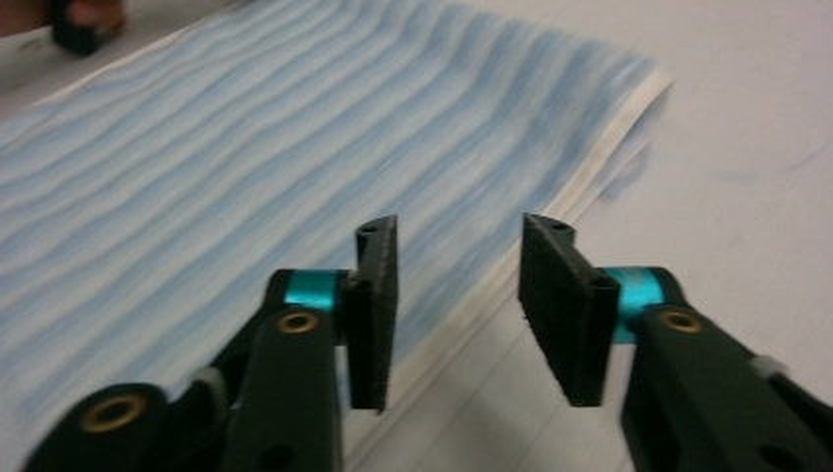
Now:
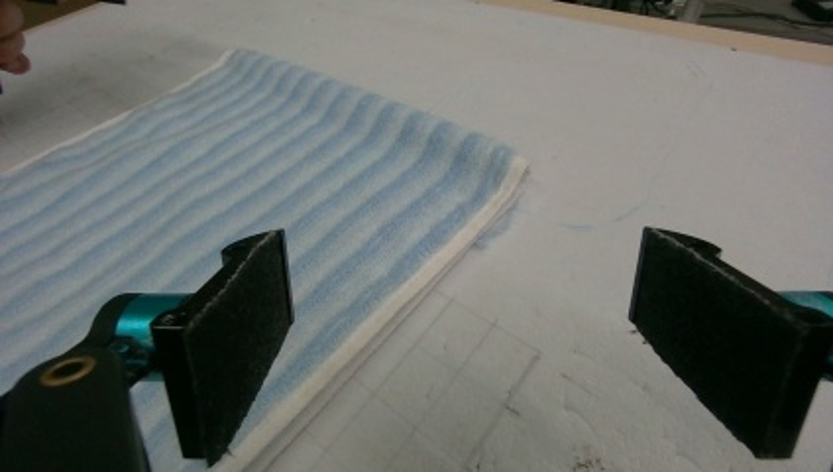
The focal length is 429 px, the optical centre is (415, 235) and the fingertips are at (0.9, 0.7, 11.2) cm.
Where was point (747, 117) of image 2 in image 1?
out of view
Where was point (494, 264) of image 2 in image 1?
[624, 220]
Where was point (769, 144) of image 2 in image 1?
out of view
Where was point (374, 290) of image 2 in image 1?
[481, 249]
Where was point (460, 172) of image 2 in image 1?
[573, 98]
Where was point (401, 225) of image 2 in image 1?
[511, 168]
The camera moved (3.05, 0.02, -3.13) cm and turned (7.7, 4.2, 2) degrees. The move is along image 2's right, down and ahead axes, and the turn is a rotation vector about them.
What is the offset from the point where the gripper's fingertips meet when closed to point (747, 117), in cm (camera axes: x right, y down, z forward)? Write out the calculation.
Match in image 1: out of view, so can't triangulate
Depth ~ 23.0 cm
Right of the camera ~ 18.0 cm
Down from the camera ~ -6.4 cm
Offset = (right, down, depth) - fingertips = (18.0, -6.4, 23.0) - (0.9, 0.7, 11.2) = (17.1, -7.1, 11.8) cm
Between the fingers? no
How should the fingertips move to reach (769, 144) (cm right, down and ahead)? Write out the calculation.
Match in image 1: out of view, so can't triangulate
Depth ~ 21.5 cm
Right of the camera ~ 17.9 cm
Down from the camera ~ -4.6 cm
Offset = (right, down, depth) - fingertips = (17.9, -4.6, 21.5) - (0.9, 0.7, 11.2) = (17.0, -5.3, 10.3) cm
Between the fingers? no
